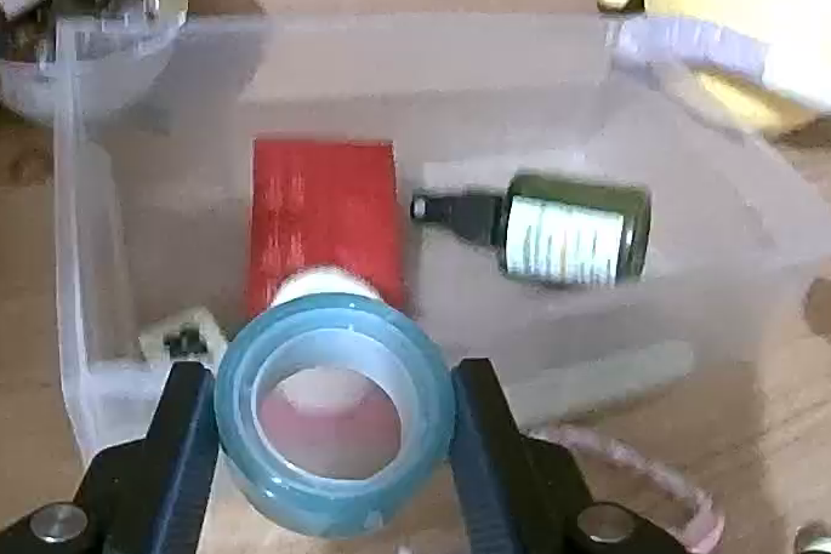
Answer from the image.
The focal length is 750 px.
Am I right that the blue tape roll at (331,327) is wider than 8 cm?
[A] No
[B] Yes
A
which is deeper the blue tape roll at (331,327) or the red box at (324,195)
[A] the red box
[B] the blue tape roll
A
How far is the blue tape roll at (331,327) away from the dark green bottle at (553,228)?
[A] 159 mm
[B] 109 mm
A
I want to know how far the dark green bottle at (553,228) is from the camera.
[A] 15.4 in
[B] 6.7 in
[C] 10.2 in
C
